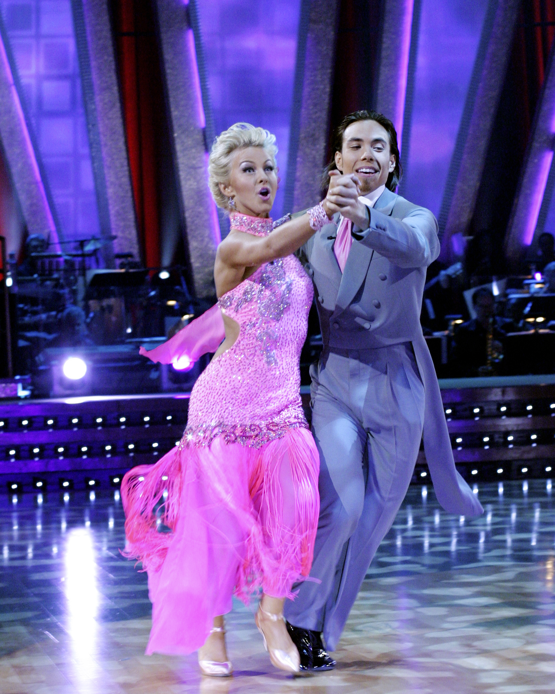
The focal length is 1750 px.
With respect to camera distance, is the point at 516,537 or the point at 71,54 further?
the point at 71,54

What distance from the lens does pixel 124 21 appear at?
1680cm

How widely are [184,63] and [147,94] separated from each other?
465 mm

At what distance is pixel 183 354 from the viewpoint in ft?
17.5

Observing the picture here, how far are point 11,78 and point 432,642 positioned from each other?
1225 centimetres

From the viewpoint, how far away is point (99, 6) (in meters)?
16.6

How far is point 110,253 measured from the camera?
16797 mm

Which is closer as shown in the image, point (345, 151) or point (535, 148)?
point (345, 151)

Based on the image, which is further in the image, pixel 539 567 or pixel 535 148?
pixel 535 148

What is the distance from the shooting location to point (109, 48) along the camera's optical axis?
1669 cm

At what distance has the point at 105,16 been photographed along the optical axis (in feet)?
54.6

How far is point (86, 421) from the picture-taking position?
1177 cm

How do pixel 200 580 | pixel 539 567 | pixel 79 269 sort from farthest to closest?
pixel 79 269
pixel 539 567
pixel 200 580

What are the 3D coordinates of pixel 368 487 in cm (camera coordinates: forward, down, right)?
(482, 39, 25)

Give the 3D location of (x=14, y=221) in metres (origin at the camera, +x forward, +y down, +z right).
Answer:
(16.78, -1.20, -2.51)

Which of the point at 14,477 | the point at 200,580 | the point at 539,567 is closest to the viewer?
the point at 200,580

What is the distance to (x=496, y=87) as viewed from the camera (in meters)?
17.3

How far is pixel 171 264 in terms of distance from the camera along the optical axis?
16.8 m

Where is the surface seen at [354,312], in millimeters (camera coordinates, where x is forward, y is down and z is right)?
(4773, -95, 210)

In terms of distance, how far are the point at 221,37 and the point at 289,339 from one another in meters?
12.5

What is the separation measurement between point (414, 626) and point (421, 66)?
12555 mm

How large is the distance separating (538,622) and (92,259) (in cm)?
1145

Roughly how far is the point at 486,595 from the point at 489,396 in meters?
5.72
